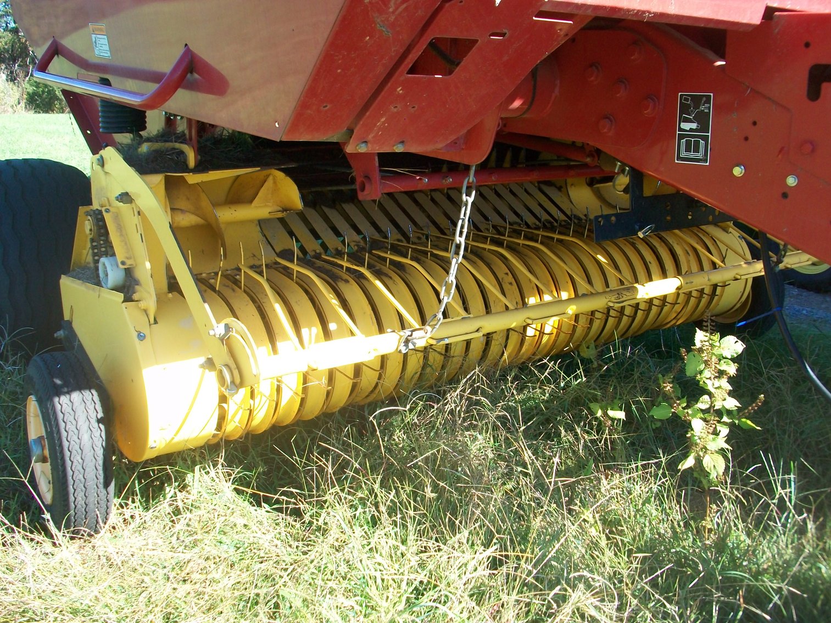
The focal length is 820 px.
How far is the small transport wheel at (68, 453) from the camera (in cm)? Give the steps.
Endpoints: (59, 352), (77, 532)
Real span ≈ 39.1 cm
Apparent span = √((77 − 59)² + (532 − 352)²) = 181 px
Depth = focal length × real span ÷ apparent span = 820 × 39.1 ÷ 181 = 177.1 cm
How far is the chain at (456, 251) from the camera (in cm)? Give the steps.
Endpoints: (475, 164), (400, 352)
Real span ≈ 40.8 cm
Apparent span = √((475 − 400)² + (352 − 164)²) = 202 px
Depth = focal length × real span ÷ apparent span = 820 × 40.8 ÷ 202 = 165.6 cm
